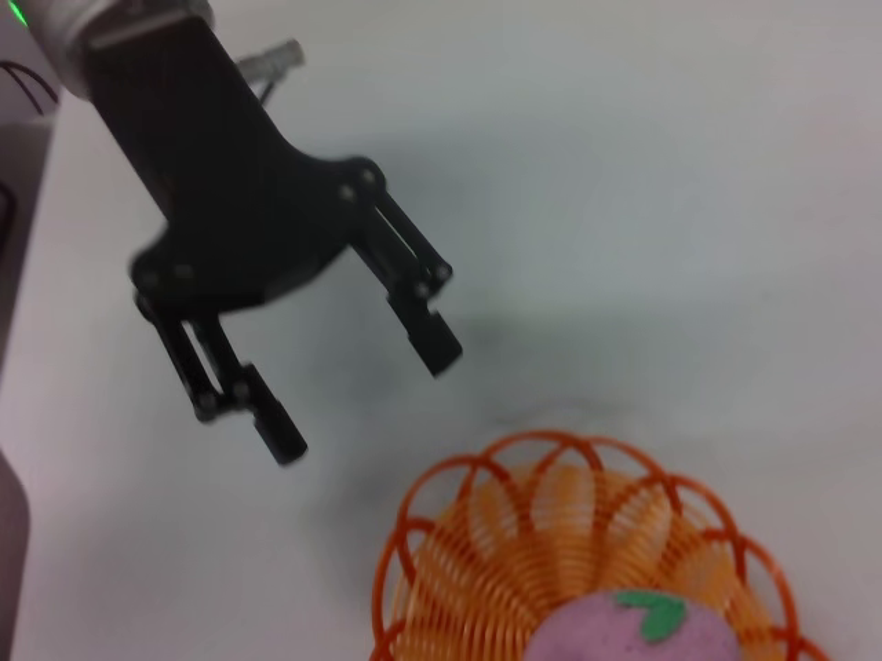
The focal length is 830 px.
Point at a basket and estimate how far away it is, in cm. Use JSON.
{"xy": [538, 536], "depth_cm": 28.0}
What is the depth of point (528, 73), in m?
0.458
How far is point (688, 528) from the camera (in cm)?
26.2
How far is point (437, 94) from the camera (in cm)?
45.6
